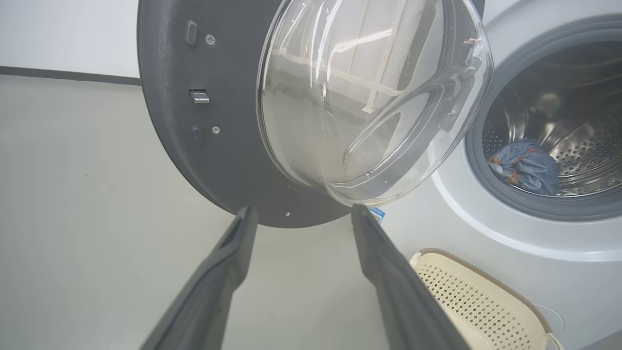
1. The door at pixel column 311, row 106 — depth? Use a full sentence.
The door at pixel column 311, row 106 lies at roughly 210 mm from the camera.
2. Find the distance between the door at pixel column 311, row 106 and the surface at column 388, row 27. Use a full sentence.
Measured point to point, the door at pixel column 311, row 106 and the surface at column 388, row 27 are 91 mm apart.
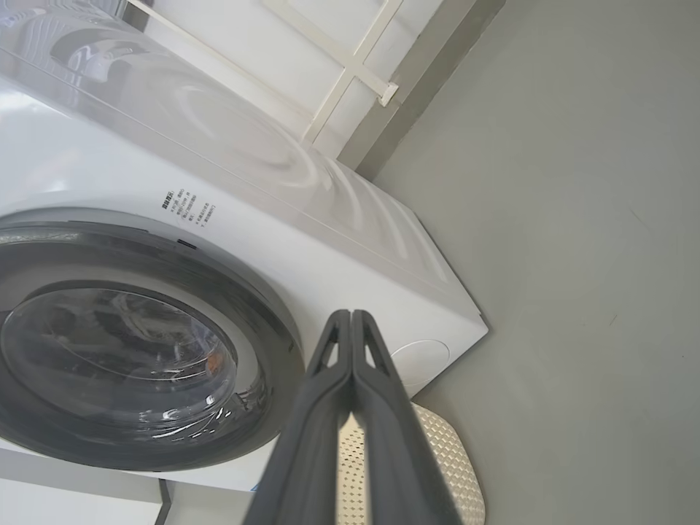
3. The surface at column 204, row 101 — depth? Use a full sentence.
The surface at column 204, row 101 lies at roughly 482 mm from the camera.
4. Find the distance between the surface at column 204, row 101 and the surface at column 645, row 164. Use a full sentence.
Measured point to point, the surface at column 204, row 101 and the surface at column 645, row 164 are 579 mm apart.
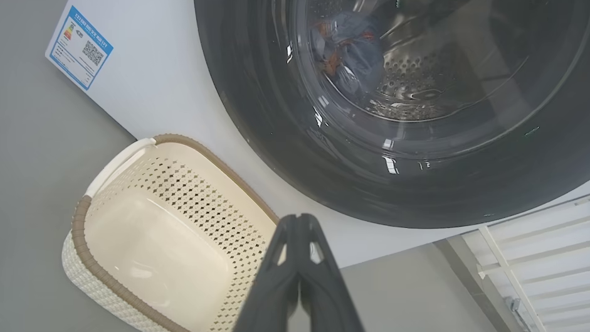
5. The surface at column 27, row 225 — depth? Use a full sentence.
The surface at column 27, row 225 lies at roughly 356 mm from the camera.
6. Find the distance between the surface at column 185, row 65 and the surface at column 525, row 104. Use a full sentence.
Measured point to point, the surface at column 185, row 65 and the surface at column 525, row 104 are 394 mm apart.
